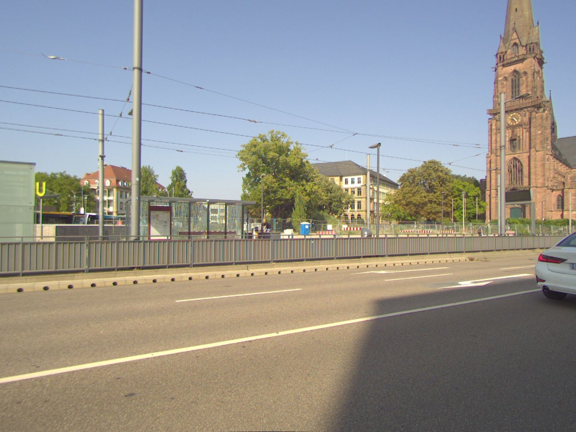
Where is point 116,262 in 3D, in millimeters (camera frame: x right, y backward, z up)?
(-4738, -9605, -1252)

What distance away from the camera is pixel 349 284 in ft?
29.7

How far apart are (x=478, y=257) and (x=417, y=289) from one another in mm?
11469

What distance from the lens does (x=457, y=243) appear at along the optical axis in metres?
18.3

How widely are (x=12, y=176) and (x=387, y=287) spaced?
1848 centimetres

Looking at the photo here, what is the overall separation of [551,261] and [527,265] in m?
0.35

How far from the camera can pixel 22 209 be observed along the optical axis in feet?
57.6

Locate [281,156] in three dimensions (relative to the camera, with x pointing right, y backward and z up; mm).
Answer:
(-1309, -70902, 11535)

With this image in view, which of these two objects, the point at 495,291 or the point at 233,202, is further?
the point at 233,202

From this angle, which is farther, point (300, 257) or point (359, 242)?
point (359, 242)

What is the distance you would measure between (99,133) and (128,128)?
34.8 ft

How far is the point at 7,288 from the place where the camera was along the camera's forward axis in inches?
306

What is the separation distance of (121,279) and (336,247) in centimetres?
789

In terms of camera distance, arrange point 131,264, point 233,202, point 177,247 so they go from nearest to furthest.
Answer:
point 131,264
point 177,247
point 233,202

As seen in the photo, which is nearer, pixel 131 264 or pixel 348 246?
pixel 131 264

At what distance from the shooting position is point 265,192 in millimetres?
70846

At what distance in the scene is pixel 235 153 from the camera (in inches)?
2875

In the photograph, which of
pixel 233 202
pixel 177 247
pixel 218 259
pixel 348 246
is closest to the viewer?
pixel 177 247

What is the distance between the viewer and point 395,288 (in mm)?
8343

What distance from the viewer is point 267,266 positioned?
463 inches

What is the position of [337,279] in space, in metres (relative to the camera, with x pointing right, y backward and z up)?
(1.35, -9.82, -1.68)

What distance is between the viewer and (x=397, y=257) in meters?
15.6

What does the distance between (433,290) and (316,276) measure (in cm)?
341
